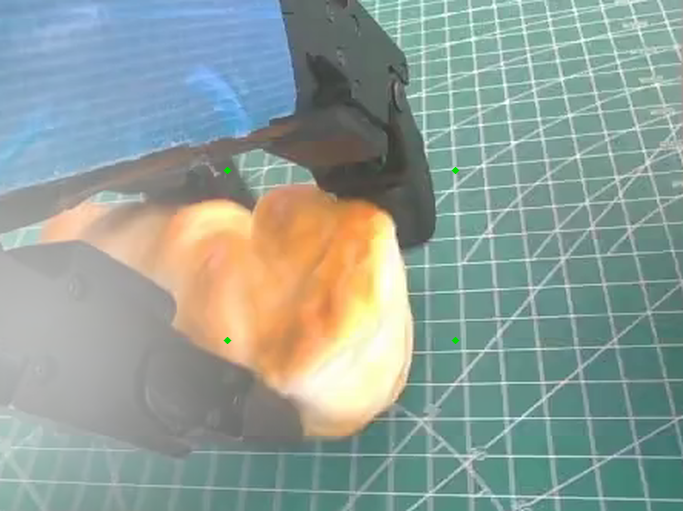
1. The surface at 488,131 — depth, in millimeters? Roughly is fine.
About 216 mm
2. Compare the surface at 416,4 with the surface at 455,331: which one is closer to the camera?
The surface at 455,331
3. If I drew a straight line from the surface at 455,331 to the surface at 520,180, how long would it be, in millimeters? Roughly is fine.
About 60 mm
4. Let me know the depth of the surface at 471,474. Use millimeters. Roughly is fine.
About 147 mm
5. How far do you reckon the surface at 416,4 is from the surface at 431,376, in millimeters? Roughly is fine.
About 178 mm
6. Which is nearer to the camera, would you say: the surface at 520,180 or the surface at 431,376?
The surface at 431,376
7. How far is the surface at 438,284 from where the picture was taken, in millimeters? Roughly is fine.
About 182 mm
